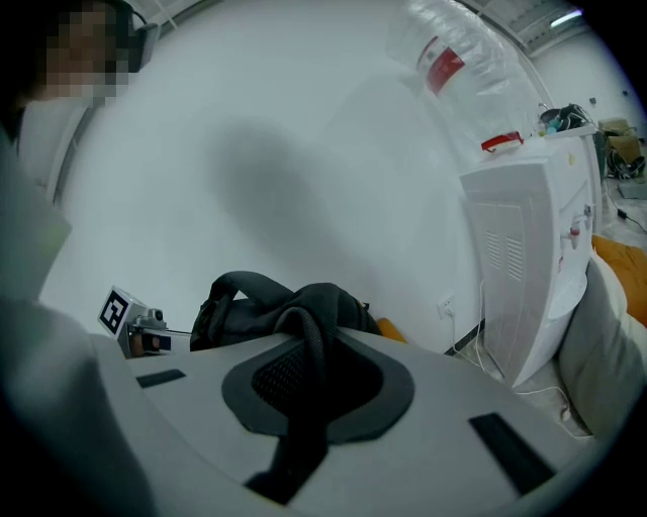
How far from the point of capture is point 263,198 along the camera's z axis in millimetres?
400

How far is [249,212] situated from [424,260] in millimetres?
571

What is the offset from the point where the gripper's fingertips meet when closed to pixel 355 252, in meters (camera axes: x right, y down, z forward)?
(0.103, -0.058, 0.335)

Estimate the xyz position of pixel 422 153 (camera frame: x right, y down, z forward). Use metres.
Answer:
(0.321, -0.328, 0.389)

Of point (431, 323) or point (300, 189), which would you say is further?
point (431, 323)

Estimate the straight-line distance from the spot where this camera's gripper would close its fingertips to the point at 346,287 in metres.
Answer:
0.366

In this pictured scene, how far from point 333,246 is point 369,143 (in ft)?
1.078

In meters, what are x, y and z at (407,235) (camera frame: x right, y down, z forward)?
(0.266, -0.060, 0.438)

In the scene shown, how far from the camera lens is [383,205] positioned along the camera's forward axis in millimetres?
418

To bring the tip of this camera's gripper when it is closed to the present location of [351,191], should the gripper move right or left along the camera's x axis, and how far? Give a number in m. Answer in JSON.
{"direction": "right", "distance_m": 0.087}

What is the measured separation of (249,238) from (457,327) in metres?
0.915

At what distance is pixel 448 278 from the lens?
1.554 feet

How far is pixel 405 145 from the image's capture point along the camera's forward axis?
38.3 centimetres

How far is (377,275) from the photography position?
1.501 ft

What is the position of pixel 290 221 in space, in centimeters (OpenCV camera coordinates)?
(-9.1, -9.3, 41.7)

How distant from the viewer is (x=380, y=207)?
419 millimetres

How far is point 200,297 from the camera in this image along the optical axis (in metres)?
0.446

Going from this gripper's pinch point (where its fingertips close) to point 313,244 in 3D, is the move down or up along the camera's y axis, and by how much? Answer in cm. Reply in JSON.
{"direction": "up", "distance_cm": 8.1}

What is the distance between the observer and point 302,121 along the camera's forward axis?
1.184 feet

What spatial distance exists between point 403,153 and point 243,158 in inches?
19.13

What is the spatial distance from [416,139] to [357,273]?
18.86 inches

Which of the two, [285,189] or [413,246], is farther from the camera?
[413,246]

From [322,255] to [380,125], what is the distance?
1.461 feet

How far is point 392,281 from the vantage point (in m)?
0.464

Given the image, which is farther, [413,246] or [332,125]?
[413,246]
